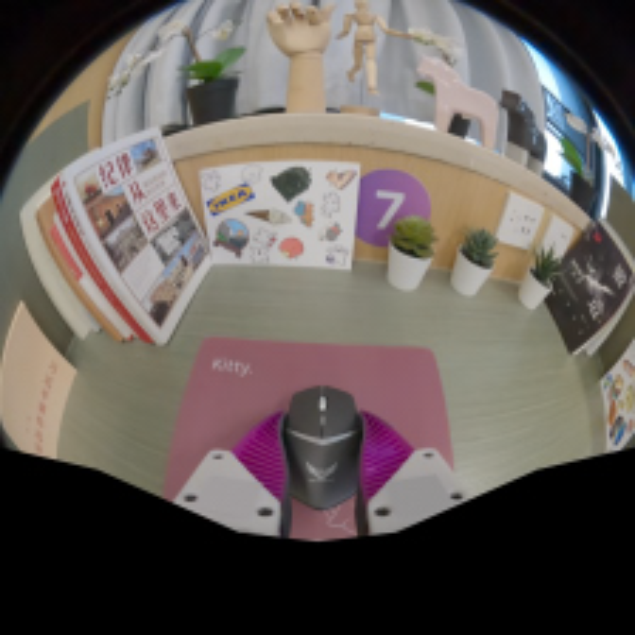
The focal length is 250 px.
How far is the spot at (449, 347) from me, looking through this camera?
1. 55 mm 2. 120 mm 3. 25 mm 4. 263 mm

4

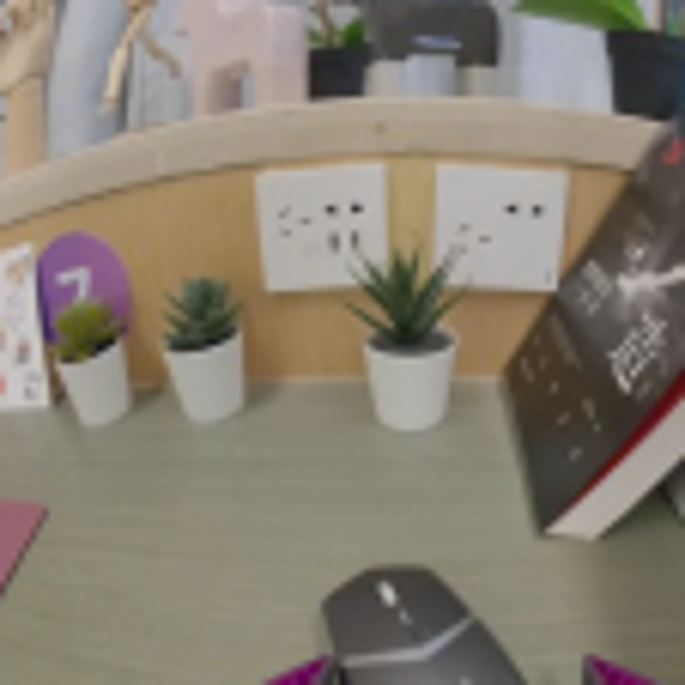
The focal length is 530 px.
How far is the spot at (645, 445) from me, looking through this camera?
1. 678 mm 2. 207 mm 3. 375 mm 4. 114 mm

2

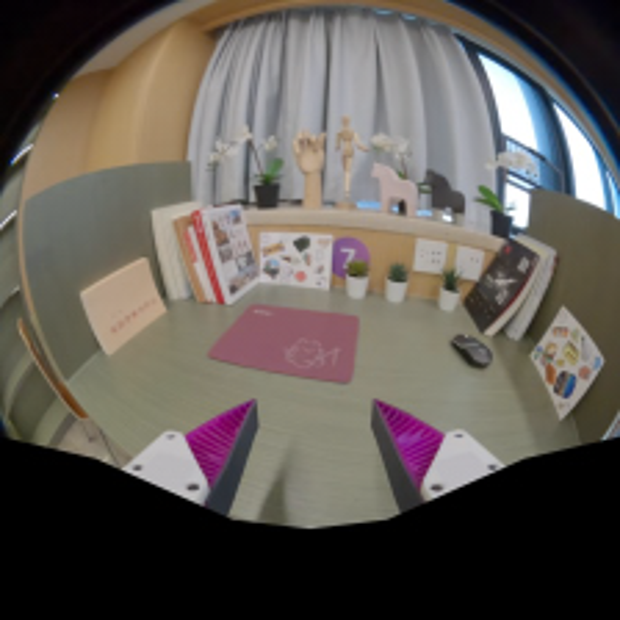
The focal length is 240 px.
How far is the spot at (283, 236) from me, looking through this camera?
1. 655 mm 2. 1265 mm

1

